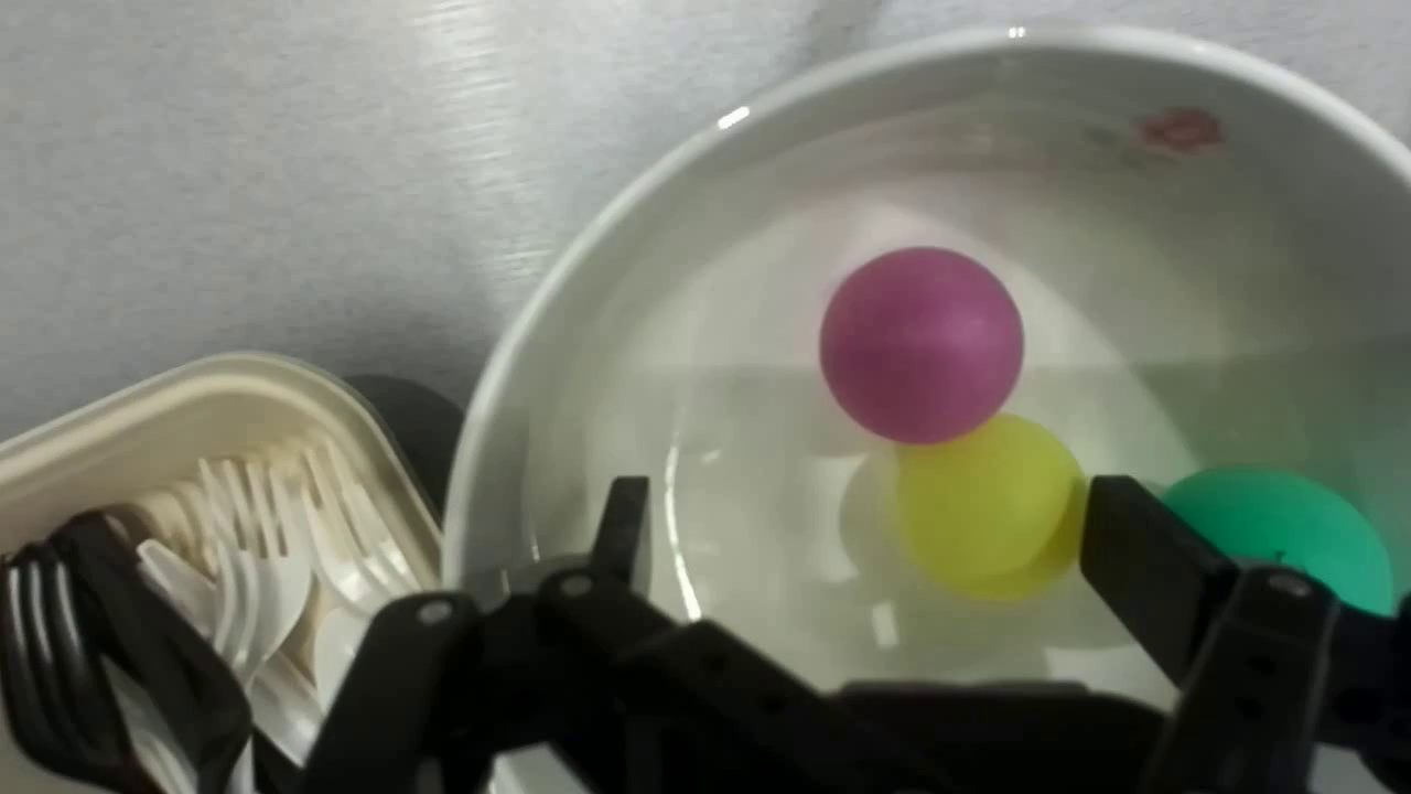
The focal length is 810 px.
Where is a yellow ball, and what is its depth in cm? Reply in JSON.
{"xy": [992, 486], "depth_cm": 15.8}
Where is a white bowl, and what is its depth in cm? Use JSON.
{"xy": [1159, 180], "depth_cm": 14.2}
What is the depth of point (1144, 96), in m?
0.12
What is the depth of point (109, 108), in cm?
18.2
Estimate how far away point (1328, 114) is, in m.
0.10
